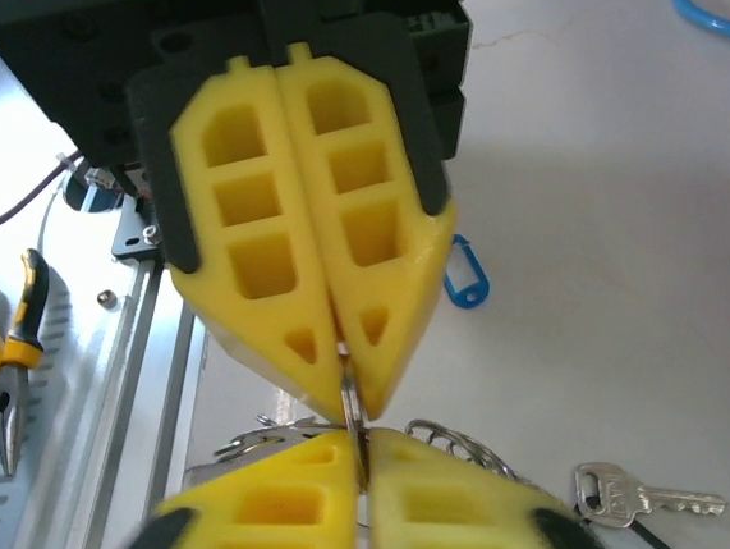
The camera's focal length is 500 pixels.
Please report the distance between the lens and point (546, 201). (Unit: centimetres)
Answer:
29.1 cm
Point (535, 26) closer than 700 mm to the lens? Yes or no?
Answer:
Yes
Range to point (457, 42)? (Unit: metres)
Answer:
0.127 m
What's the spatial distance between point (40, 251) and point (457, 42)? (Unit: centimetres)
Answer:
35.9 cm
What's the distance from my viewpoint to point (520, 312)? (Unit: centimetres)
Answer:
25.6 cm
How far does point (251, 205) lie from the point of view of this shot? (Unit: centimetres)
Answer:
9.0 cm
